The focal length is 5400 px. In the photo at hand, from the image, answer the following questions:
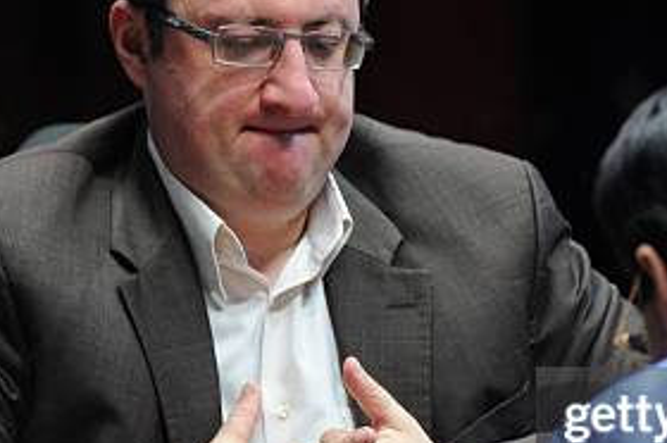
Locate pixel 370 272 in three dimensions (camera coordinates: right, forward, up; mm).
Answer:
(46, 6703, -64)

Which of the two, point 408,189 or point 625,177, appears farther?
point 408,189

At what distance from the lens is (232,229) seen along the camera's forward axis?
21.7 ft

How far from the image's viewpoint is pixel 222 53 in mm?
6391

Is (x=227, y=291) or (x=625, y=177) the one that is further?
(x=227, y=291)

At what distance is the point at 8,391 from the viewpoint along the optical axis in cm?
634

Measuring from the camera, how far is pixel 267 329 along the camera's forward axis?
21.6 ft

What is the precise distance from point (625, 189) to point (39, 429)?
2278 millimetres

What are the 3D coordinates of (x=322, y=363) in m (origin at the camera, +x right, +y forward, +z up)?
(-0.01, 6.58, -0.17)

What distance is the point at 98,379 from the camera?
633cm

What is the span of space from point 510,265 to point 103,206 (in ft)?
1.82

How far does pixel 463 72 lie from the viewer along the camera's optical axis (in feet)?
40.1

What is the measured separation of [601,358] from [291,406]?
56 centimetres

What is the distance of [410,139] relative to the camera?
7122 mm

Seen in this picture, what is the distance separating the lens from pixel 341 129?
6.49 m

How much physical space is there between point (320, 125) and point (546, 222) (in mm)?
633

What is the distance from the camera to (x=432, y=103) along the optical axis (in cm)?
1217

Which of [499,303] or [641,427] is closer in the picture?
[641,427]

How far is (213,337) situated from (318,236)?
0.86ft

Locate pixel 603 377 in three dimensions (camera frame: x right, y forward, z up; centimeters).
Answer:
(20, 390, -11)

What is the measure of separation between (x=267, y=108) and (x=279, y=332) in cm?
33
